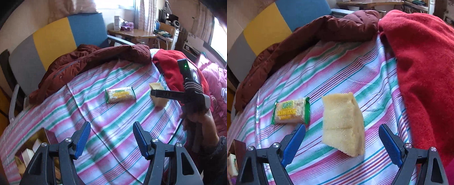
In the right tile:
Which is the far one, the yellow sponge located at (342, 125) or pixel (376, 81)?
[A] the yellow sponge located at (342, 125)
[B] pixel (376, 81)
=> B
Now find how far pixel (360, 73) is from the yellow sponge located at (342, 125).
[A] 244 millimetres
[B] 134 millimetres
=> B
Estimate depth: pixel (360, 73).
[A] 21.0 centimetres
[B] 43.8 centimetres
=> A
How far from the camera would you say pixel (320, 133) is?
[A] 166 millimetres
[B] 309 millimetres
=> A
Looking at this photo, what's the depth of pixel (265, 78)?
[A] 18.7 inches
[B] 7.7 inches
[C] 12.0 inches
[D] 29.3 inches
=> C
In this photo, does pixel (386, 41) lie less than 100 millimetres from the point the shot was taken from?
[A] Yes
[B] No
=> B
